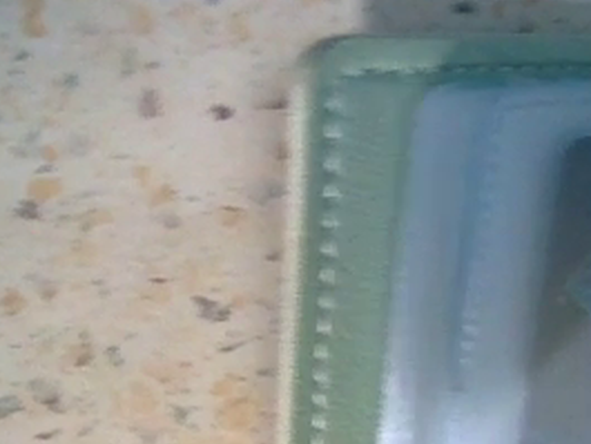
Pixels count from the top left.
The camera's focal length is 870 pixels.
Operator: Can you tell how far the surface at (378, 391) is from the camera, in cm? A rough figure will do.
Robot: 10
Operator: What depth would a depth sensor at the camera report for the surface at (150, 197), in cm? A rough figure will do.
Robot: 9
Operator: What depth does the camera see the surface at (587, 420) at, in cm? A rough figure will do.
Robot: 11
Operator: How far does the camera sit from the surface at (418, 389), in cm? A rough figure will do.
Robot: 10
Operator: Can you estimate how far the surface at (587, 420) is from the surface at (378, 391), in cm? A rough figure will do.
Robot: 3
